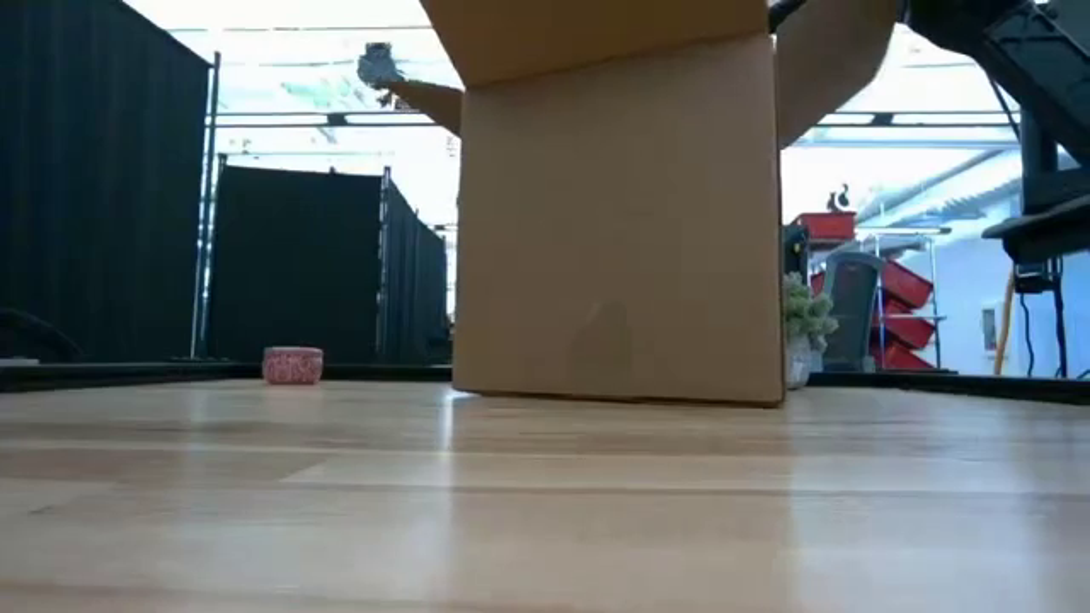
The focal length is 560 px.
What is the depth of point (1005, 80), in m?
0.443
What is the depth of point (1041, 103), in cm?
42.1
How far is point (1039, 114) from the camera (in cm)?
43.2
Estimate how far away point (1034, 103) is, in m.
0.428
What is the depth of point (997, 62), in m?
0.438
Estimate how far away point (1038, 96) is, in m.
0.419
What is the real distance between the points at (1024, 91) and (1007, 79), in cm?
1.7
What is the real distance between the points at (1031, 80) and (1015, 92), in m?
0.029
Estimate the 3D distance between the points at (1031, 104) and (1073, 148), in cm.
4.5
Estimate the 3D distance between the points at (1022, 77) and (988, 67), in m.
0.038
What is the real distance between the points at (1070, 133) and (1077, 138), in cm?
0.6
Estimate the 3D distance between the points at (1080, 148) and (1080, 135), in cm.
1.6
